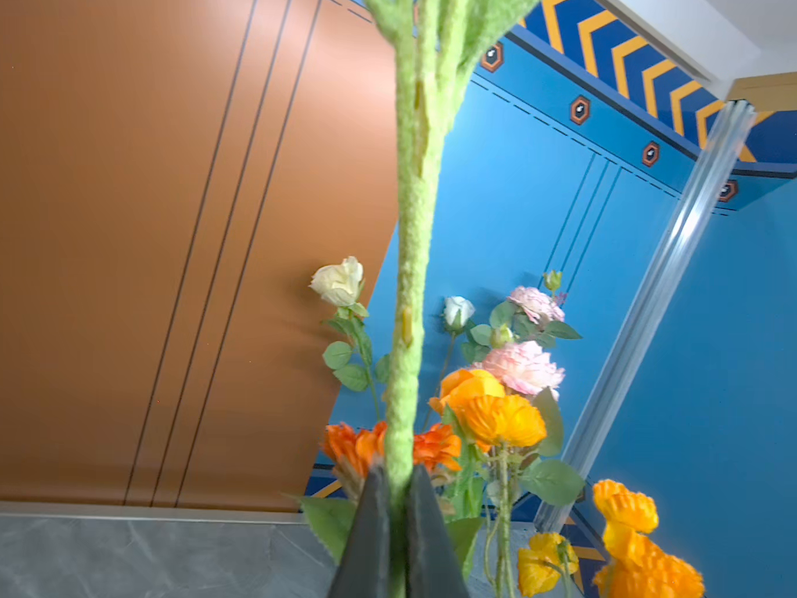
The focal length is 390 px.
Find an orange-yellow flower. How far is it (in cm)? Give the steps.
Pixel: (499, 421)
Opposite edges: (459, 421), (543, 421)
Apparent span = 543 − 459 = 84 px
Physical span ≈ 6.2 cm
Distance = focal length × physical span ÷ apparent span = 390 × 6.2 ÷ 84 = 28.8 cm
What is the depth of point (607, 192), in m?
0.753
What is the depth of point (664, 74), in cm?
72.0
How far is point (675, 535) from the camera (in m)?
0.709
